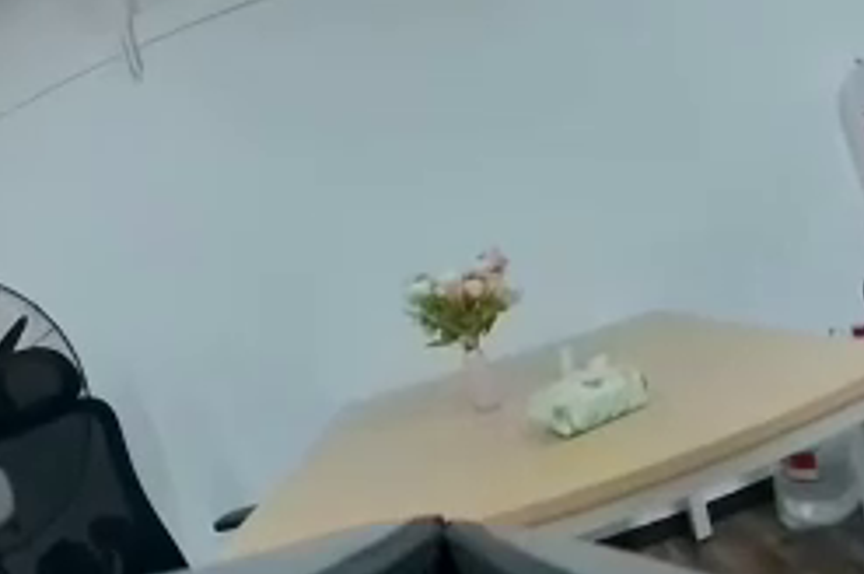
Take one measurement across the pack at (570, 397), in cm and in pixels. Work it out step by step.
Physical size: about 16.7 cm
Edge pixels: (530, 415), (633, 371)
Size in the image = sqrt((633 - 530)^2 + (415 - 371)^2) = 112 px
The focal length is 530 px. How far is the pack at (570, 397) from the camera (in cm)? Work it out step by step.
Depth = focal length * physical size / size in the image = 530 * 16.7 / 112 = 79.0 cm
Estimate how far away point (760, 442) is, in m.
0.565
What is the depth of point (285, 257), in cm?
156.8
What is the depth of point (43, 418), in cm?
100.1
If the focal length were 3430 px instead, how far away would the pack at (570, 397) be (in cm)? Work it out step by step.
Depth = focal length * physical size / size in the image = 3430 * 16.7 / 112 = 511.4 cm
